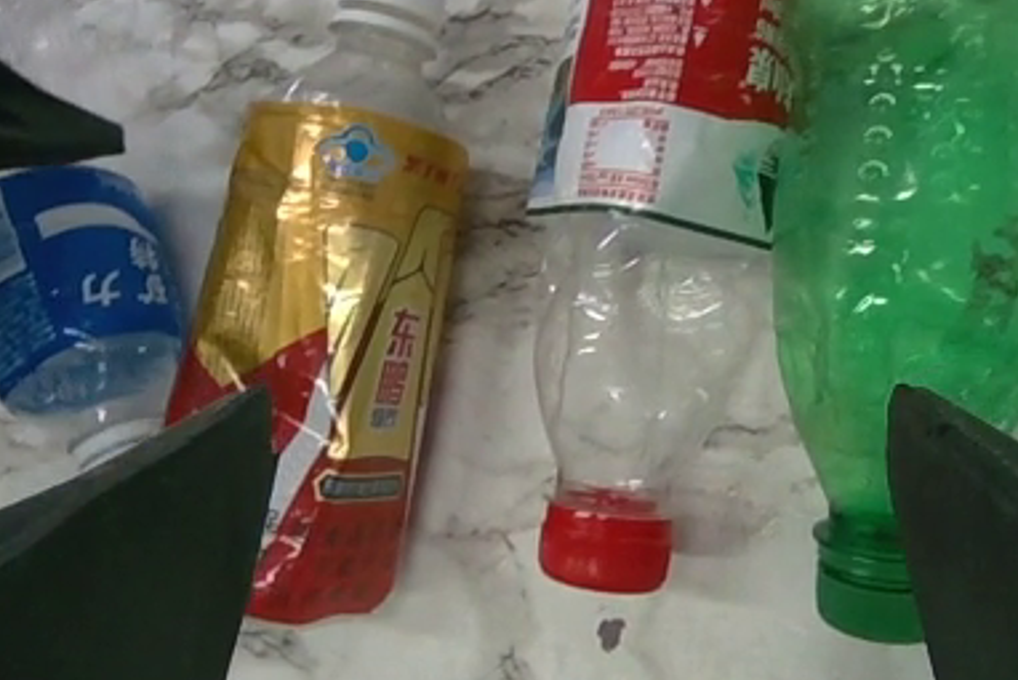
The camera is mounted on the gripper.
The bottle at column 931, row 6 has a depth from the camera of 20 cm.
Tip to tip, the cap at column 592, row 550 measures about 3 cm.
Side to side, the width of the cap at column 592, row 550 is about 2 cm.
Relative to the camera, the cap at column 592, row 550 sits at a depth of 24 cm.
